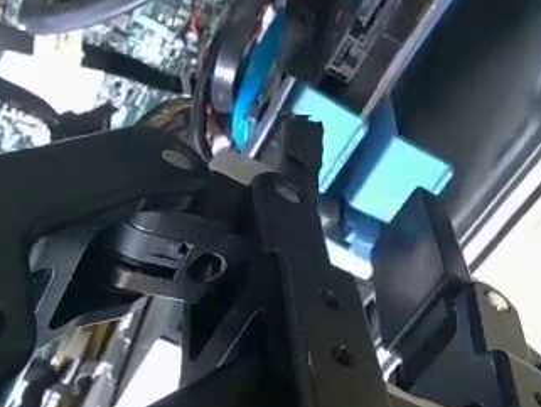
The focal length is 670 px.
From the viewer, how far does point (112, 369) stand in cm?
28.1

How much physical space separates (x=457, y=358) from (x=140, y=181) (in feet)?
0.186

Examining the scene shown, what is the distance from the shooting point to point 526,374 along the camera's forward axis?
9.2cm

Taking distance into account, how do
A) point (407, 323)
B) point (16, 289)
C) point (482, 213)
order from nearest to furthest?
1. point (16, 289)
2. point (407, 323)
3. point (482, 213)

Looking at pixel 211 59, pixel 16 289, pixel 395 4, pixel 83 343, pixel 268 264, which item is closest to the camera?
pixel 16 289

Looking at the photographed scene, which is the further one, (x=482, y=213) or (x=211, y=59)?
(x=211, y=59)

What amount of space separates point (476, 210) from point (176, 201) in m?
0.127

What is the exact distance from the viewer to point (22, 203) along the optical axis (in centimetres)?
8.4

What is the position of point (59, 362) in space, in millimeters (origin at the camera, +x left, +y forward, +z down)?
(123, 402, 93)

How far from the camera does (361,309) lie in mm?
89

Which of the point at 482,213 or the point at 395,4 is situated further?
the point at 482,213

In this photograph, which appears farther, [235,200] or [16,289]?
[235,200]

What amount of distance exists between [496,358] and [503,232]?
0.103m

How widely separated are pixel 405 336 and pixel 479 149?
11.4 centimetres

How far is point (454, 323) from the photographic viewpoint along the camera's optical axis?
11.2 cm

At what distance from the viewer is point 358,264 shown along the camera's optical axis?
0.700 feet

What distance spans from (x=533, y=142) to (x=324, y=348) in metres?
0.138

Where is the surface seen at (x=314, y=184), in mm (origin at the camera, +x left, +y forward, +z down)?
(-8, 124, -3)

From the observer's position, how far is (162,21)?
31.5 cm

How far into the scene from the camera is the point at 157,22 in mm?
316

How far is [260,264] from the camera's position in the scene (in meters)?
0.097

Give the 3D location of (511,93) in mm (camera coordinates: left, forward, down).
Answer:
(-81, 217, -37)
